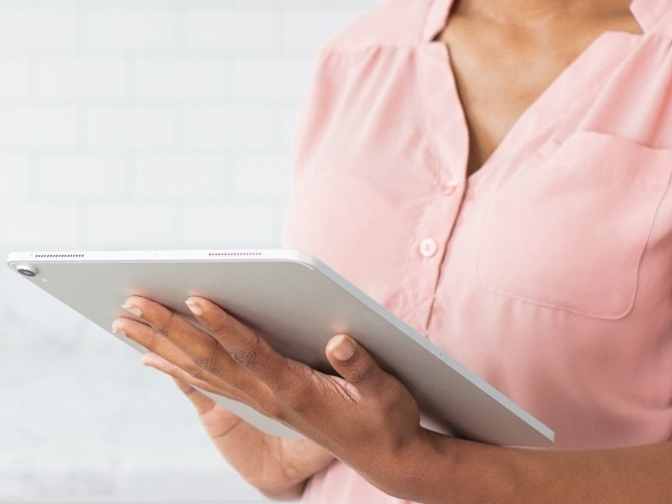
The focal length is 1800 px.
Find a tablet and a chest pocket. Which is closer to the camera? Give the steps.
Tablet: pixel (285, 325), depth: about 92.4 cm
Chest pocket: pixel (576, 225), depth: about 109.3 cm
Depths: 92.4 < 109.3
Closer to the camera: tablet
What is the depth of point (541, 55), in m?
1.203
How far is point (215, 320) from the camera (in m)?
0.910
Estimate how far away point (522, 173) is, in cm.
112.6
